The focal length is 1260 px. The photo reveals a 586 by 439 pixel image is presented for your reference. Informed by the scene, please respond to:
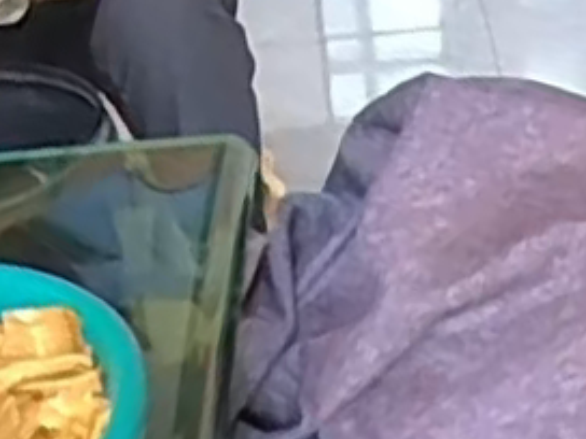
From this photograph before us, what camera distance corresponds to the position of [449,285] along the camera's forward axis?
759 millimetres

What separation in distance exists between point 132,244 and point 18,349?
0.901 metres

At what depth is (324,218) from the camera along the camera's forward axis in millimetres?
1028

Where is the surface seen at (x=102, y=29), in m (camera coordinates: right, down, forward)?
(-0.179, -0.179, 1.173)

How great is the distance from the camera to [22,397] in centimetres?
55.0

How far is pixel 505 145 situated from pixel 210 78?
1.143ft

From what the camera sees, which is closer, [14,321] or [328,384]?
[14,321]

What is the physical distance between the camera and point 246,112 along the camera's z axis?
1.163 metres

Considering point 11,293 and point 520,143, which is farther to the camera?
point 520,143

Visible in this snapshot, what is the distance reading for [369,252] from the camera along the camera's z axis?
77.7 cm

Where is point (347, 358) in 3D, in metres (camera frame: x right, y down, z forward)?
(0.033, 0.083, 0.760)

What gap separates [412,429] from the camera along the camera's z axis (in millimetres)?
744

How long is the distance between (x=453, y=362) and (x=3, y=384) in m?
0.317

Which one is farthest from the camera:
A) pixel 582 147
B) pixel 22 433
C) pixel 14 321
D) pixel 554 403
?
pixel 582 147

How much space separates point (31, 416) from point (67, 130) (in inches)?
30.83

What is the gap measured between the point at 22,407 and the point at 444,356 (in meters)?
0.306

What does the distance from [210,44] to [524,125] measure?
1.131 feet

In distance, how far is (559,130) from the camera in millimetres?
877

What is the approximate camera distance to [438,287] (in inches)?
29.88

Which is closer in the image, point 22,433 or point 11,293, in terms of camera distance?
point 22,433

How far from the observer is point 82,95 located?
1266mm

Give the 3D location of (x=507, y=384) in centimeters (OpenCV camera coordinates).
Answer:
(12.6, 9.7, 74.5)

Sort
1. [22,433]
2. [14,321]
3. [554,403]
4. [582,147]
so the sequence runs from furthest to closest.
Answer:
[582,147] → [554,403] → [14,321] → [22,433]
